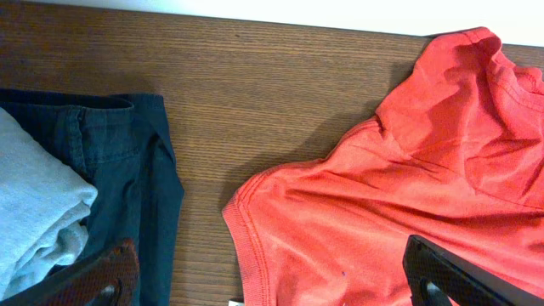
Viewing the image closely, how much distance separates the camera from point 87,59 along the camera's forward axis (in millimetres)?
240

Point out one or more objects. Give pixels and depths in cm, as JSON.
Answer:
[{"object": "folded grey garment", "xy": [34, 212], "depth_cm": 15.1}, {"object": "navy garment", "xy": [136, 170], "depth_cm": 21.3}]

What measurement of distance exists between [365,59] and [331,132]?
0.254ft

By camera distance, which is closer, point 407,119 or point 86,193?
point 86,193

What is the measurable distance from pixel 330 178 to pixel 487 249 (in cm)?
15.4

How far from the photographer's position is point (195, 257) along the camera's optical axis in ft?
0.76

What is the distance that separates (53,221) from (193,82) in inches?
5.73

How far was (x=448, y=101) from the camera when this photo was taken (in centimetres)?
25.2

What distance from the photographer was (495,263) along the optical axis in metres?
0.24

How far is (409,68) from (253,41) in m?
0.15

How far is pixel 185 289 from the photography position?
229mm

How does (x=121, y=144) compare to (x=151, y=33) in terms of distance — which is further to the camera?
(x=151, y=33)

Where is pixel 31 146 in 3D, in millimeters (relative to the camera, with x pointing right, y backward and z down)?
(-151, -171, -4)

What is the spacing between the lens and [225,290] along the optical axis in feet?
0.76

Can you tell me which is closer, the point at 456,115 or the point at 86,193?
the point at 86,193

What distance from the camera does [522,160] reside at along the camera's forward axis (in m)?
0.25

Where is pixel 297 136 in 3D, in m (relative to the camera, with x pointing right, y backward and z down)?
(0.021, -0.247, -0.015)

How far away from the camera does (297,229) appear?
0.23 m
